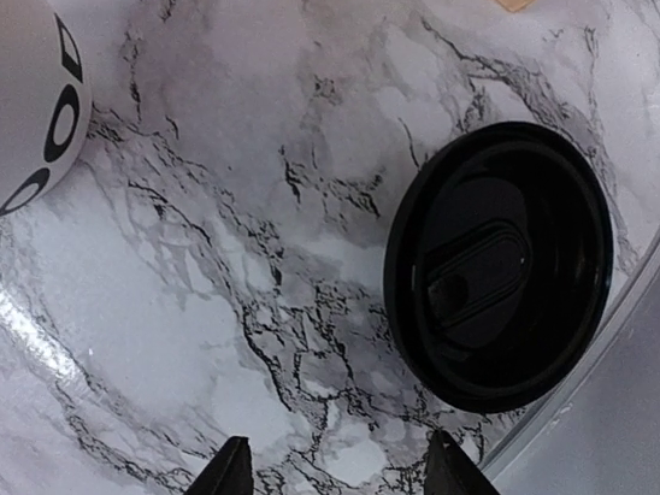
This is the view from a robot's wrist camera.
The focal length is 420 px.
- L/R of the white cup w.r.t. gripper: Left
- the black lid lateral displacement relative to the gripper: Right: 0.054 m
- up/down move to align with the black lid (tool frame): Up: 0.024 m
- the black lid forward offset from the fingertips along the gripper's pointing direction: 0.055 m
